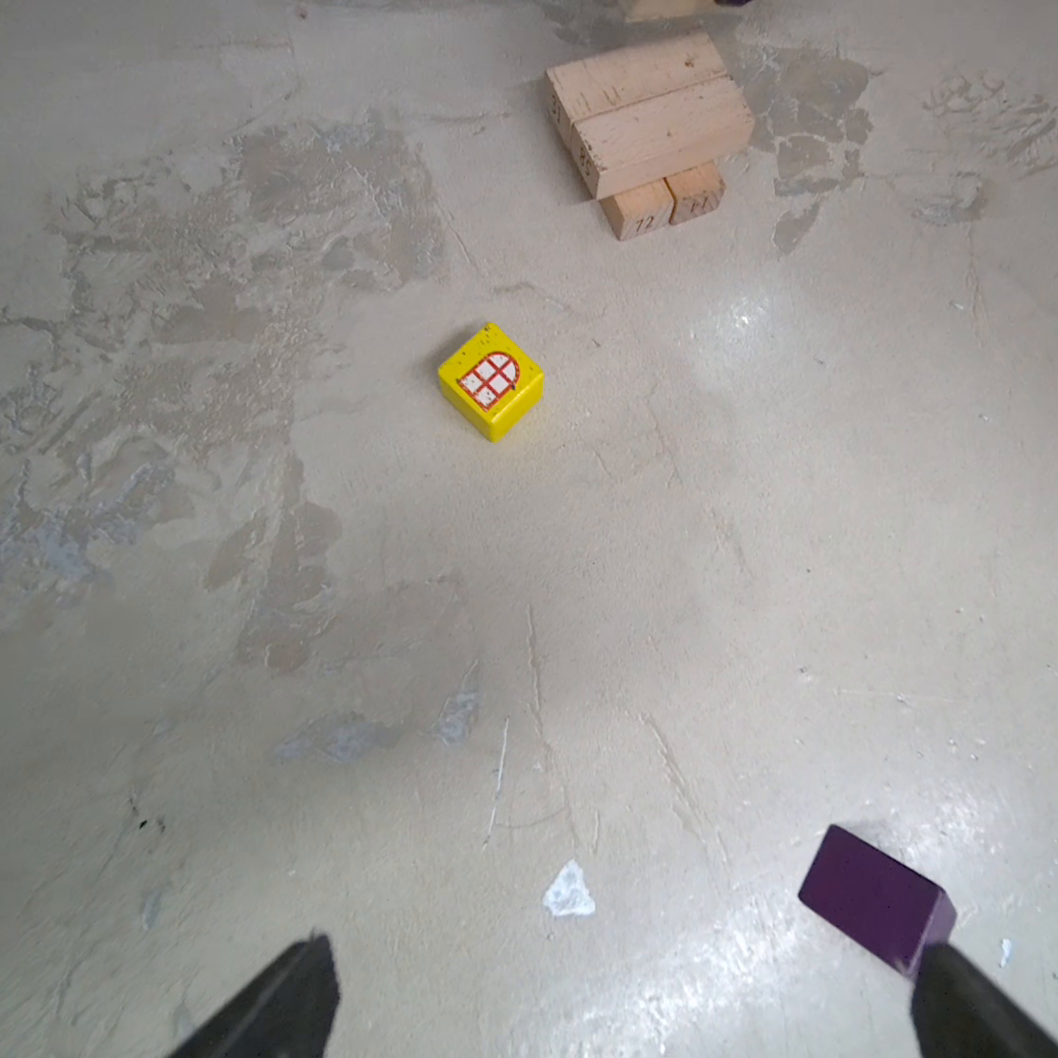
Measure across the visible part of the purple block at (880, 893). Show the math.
Physical size ~ 3.0 cm
Opposite edges: (851, 937), (901, 863)
Apparent size = sqrt((901 - 851)**2 + (937 - 863)**2) = 89 px
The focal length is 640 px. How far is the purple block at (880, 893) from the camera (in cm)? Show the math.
Depth = focal length * physical size / apparent size = 640 * 3.0 / 89 = 21.6 cm
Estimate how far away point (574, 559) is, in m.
0.25
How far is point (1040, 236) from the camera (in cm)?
32.0
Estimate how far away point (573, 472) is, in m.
0.26
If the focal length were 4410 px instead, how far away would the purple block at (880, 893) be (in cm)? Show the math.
Depth = focal length * physical size / apparent size = 4410 * 3.0 / 89 = 148.7 cm
